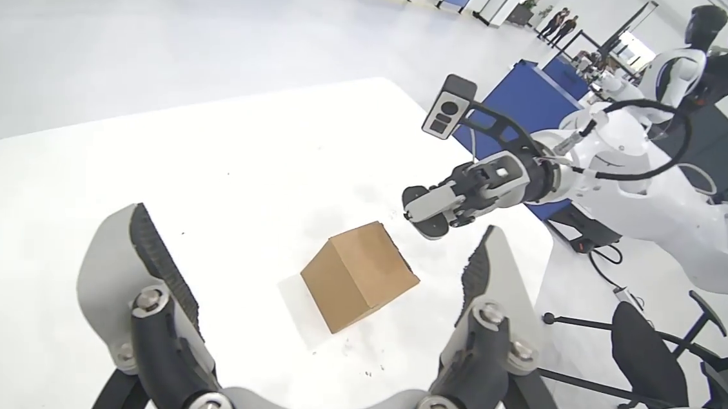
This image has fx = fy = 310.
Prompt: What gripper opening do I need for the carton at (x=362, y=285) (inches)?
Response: 4.4

